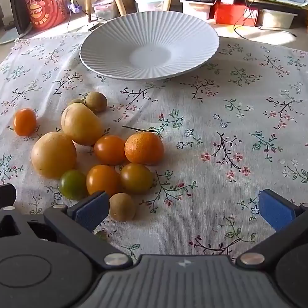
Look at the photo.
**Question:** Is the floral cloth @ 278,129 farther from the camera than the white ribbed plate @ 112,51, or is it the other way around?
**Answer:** white ribbed plate

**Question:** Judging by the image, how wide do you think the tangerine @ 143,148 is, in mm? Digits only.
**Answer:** 39

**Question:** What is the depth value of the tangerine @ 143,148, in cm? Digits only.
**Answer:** 21.2

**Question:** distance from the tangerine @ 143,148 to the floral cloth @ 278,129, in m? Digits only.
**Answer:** 0.165

